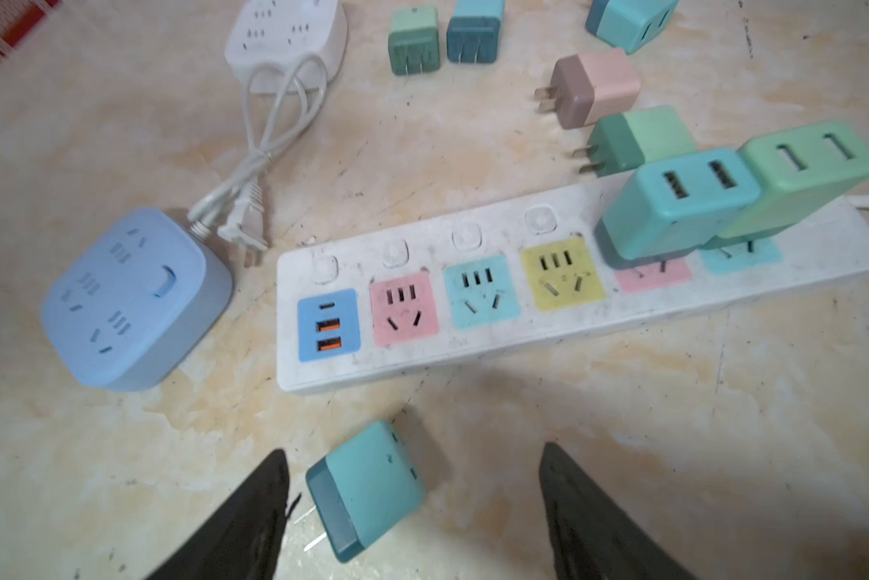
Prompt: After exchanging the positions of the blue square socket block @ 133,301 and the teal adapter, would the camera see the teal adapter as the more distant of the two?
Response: Yes.

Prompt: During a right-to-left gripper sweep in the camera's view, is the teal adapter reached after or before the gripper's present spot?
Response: Before.

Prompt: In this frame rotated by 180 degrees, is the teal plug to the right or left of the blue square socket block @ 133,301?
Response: Left.

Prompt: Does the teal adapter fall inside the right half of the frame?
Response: Yes.

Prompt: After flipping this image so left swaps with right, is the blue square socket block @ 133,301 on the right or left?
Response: Right.

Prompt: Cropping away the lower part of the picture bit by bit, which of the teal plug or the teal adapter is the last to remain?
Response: The teal adapter.

